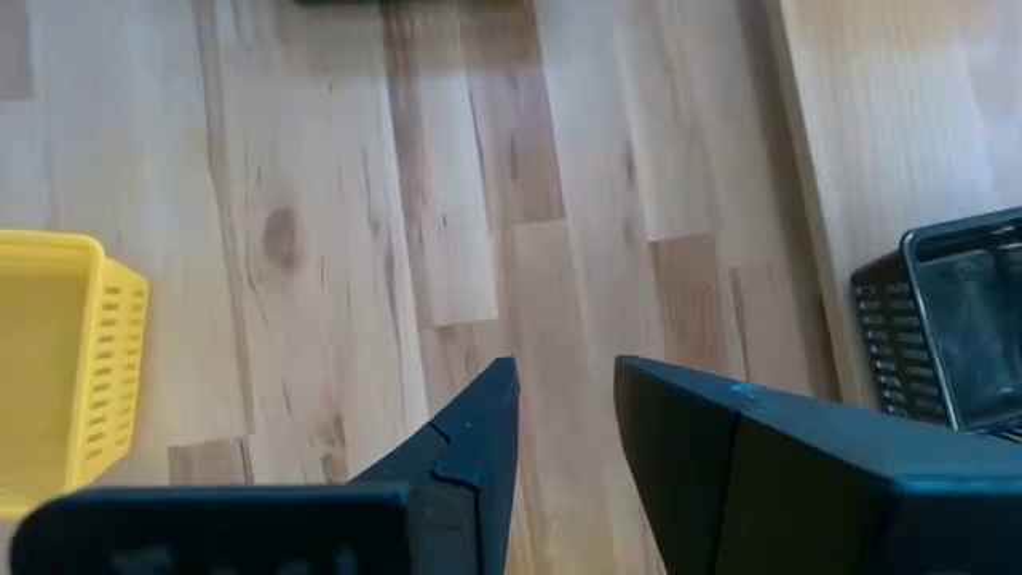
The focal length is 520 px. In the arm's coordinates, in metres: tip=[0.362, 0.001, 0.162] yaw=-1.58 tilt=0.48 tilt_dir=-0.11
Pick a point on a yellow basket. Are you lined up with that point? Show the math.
Yellow basket: pixel (72, 294)
Where the gripper would land: (521, 362)
Error right in the image ≈ -0.229 m
Error up in the image ≈ 0.033 m
Image right, in the arm's axes = (cos(yaw), sin(yaw)) = (cos(-1.58), sin(-1.58)) = (-0.009, -1.000)
Image up, in the arm's axes = (-sin(yaw), cos(yaw)) = (1.000, -0.009)
Move = error right × image right + error up × image up = -0.229 × (-0.009, -1.000) + 0.033 × (1.000, -0.009) = (0.035, 0.229) m
New position = tip + move = (0.362, 0.001) + (0.035, 0.229) = (0.397, 0.230) m
Length of the move = √(0.035² + 0.229²) = 0.232 m
Lined up (within 0.02 m)? 0.232 ≥ 0.02, so no
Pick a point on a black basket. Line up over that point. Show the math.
Black basket: pixel (942, 372)
Where the gripper would land: (521, 362)
Error right in the image ≈ 0.167 m
Error up in the image ≈ -0.001 m
Image right, in the arm's axes = (cos(yaw), sin(yaw)) = (cos(-1.58), sin(-1.58)) = (-0.009, -1.000)
Image up, in the arm's axes = (-sin(yaw), cos(yaw)) = (1.000, -0.009)
Move = error right × image right + error up × image up = 0.167 × (-0.009, -1.000) + (-0.001) × (1.000, -0.009) = (-0.003, -0.167) m
New position = tip + move = (0.362, 0.001) + (-0.003, -0.167) = (0.359, -0.166) m
Length of the move = √((-0.003)² + (-0.167)²) = 0.167 m
Lined up before the move (within 0.02 m)? 0.167 ≥ 0.02, so no
